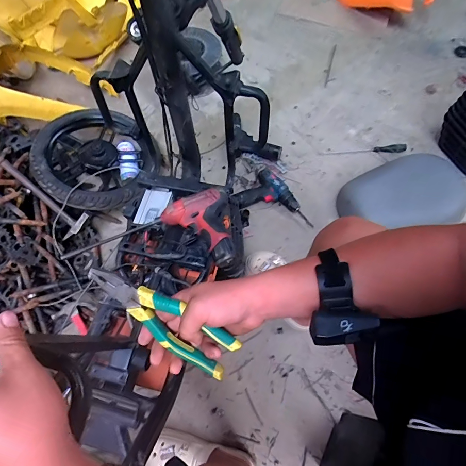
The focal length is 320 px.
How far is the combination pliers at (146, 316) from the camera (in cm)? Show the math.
Edge pixels: (89, 278), (222, 367)
Actual size across the line of sight ~ 19.5 cm
Size in the image = sqrt((222 - 89)**2 + (367 - 278)**2) = 160 px
Distance from the camera = focal length * actual size / size in the image = 320 * 19.5 / 160 = 39.0 cm
